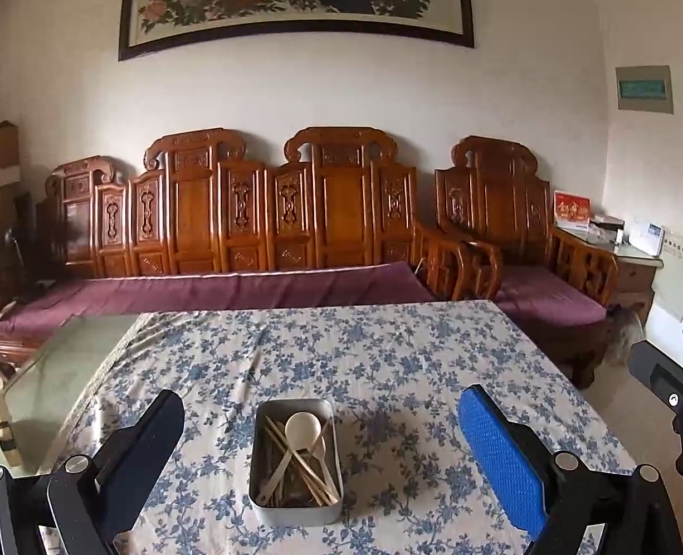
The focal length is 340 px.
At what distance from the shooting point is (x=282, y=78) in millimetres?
1415

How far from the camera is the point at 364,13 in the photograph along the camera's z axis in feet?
4.27

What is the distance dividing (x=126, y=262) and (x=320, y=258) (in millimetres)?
991

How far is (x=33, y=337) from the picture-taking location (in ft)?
3.11

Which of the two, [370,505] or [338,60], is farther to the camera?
[338,60]

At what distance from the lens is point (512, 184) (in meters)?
1.61

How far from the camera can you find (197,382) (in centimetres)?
64.3

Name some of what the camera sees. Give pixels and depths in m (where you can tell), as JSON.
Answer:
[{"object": "grey metal tin", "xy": [296, 510], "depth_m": 0.347}, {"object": "wooden armchair", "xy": [518, 233], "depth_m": 1.645}, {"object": "small pale box", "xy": [6, 431]}, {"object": "side cabinet", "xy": [624, 261]}, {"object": "white spoon", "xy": [303, 427], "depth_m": 0.504}, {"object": "blue floral tablecloth", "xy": [379, 361], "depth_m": 0.731}]

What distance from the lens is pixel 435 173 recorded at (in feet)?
5.21

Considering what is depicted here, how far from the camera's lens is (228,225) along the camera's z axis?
1.53m

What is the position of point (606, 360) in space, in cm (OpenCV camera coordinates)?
(145.8, 42.4, 141.9)

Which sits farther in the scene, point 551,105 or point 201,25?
point 551,105

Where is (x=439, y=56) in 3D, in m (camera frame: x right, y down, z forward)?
(0.507, -1.120, 1.425)

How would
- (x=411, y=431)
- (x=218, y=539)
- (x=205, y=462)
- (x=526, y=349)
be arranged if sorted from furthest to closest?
(x=526, y=349)
(x=411, y=431)
(x=205, y=462)
(x=218, y=539)

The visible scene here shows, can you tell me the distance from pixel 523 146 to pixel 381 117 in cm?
78.7

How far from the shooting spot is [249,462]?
468 millimetres

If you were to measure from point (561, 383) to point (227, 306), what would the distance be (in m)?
1.09

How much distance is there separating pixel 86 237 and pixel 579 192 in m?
2.85
